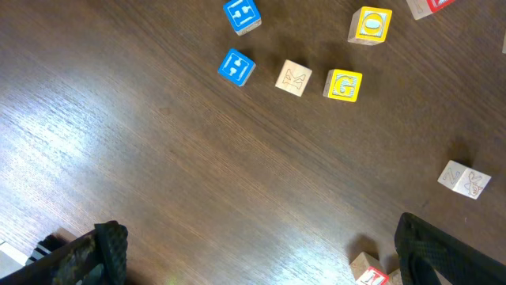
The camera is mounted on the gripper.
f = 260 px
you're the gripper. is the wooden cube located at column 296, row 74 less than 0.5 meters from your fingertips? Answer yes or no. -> yes
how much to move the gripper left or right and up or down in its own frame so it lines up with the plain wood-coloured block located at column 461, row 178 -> right 23.6 centimeters, then down 9.1 centimeters
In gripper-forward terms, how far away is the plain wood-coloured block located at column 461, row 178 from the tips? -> 17.1 centimeters
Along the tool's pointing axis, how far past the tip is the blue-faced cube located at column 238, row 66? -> 21.6 centimeters
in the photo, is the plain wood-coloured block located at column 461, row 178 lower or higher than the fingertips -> higher
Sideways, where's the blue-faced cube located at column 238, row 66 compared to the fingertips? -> left 1.6 centimeters
